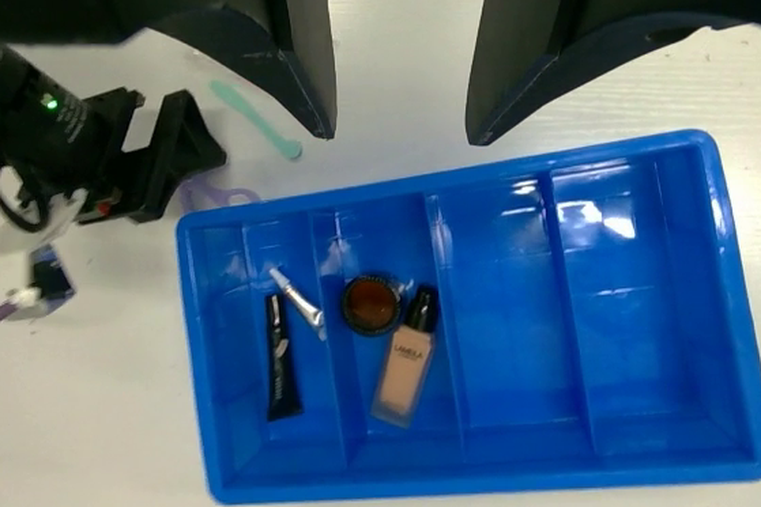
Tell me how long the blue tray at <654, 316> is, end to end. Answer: 349mm
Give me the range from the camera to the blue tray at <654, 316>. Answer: 379mm
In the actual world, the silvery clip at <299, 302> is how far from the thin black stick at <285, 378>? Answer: 61mm
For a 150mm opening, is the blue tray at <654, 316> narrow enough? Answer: no
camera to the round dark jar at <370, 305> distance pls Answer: 390mm
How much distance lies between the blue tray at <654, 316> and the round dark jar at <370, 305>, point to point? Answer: 203mm
